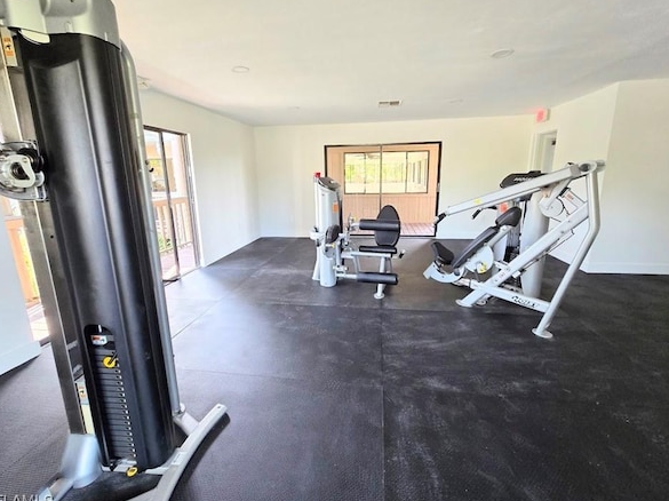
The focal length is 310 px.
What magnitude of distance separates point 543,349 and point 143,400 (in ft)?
8.61

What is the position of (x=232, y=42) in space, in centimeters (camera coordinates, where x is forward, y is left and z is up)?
(212, 72, 147)

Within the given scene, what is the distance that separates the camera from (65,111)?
100 cm

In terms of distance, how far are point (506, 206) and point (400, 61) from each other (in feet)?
6.82

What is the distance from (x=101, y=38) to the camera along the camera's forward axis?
99cm

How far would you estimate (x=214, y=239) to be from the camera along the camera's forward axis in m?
4.78

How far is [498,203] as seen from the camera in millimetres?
2837

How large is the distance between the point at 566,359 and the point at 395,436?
4.90ft

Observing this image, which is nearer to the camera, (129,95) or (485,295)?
(129,95)

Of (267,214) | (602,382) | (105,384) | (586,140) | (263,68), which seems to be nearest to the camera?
(105,384)

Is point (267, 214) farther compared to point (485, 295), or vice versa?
point (267, 214)

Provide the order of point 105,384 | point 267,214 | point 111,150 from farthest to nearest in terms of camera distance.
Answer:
point 267,214
point 105,384
point 111,150

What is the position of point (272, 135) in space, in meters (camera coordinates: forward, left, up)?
(6.17, 1.27, 2.35)

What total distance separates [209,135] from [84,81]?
154 inches

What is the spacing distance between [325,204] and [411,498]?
2.73m

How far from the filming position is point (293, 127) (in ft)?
20.0

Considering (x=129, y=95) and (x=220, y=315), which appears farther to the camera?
(x=220, y=315)

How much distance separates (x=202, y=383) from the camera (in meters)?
2.04

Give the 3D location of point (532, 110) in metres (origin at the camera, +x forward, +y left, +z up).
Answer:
(4.95, -3.21, 2.28)

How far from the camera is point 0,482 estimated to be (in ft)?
4.56

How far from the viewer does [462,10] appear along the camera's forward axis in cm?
176

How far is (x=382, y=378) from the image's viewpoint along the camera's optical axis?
2077 millimetres

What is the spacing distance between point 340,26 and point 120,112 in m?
1.49
